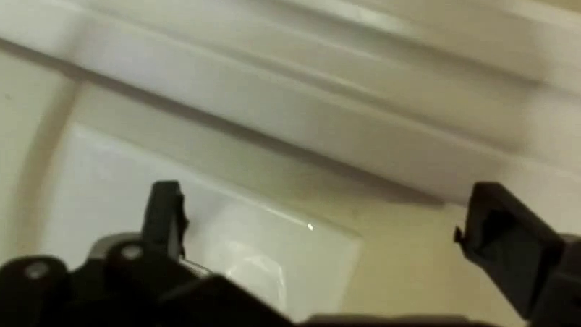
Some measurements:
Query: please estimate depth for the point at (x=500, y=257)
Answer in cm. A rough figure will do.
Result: 15 centimeters.
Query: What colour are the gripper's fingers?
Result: Black.
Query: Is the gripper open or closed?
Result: The gripper is open, with its fingers spread apart.
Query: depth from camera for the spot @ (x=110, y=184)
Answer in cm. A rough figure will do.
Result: 21 centimeters.
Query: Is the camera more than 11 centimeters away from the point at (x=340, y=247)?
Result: Yes.
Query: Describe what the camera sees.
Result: A robot gripper is seen close to a pale surface, with its two fingers reaching in from the lower corners. A shiny, flat panel with a straight edge lies near the left finger, and a long ridged strip runs diagonally across the upper part of the view. The picture is rather blurry.
